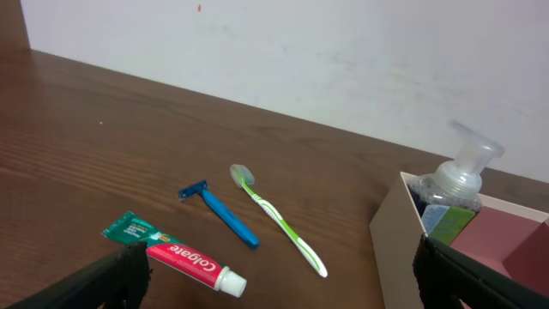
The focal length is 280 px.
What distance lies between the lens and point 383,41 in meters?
0.532

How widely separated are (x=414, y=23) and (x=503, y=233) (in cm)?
38.0

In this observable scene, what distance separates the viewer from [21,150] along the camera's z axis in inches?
13.60

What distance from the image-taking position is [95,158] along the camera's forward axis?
36.4 centimetres

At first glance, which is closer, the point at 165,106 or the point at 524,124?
the point at 165,106

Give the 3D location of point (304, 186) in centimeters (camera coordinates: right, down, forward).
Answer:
(4.2, 4.7, 42.0)

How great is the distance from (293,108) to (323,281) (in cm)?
40.7

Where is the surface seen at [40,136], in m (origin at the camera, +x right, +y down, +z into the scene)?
(-0.322, -0.025, 0.375)

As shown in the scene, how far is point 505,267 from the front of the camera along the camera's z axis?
0.364 meters

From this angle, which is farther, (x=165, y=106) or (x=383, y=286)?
(x=165, y=106)

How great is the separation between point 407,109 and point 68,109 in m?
0.635

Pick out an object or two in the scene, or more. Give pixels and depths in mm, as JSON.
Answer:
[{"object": "blue razor", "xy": [219, 213], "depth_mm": 321}, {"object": "toothpaste tube", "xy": [176, 254], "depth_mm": 256}, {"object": "soap bottle", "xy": [459, 175], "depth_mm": 281}, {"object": "green toothbrush", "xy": [279, 220], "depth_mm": 336}]

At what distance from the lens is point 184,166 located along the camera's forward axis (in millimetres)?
394

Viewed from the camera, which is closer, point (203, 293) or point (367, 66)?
point (203, 293)

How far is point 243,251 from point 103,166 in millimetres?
216

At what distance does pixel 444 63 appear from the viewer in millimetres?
539

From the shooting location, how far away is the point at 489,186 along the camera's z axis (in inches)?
22.32

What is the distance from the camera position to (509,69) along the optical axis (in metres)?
0.533
